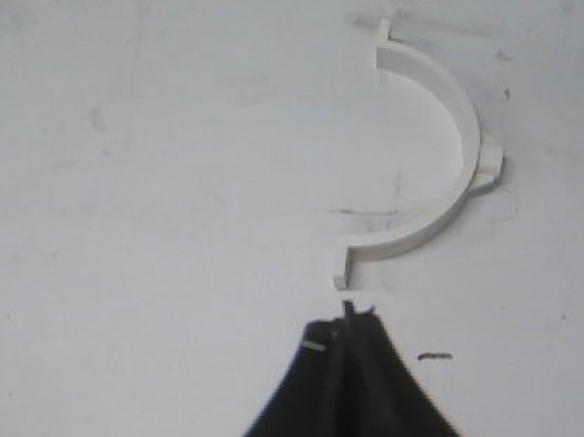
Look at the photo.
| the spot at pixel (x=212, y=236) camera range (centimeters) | 35.3 |
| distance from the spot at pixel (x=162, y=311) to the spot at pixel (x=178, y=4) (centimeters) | 18.7 |
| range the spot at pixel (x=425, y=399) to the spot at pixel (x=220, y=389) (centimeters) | 24.8 |
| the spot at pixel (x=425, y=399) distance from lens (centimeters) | 8.5 |
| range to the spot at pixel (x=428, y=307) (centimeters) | 32.7 |
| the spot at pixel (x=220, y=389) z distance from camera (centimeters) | 32.3 |
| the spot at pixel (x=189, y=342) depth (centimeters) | 33.3 |
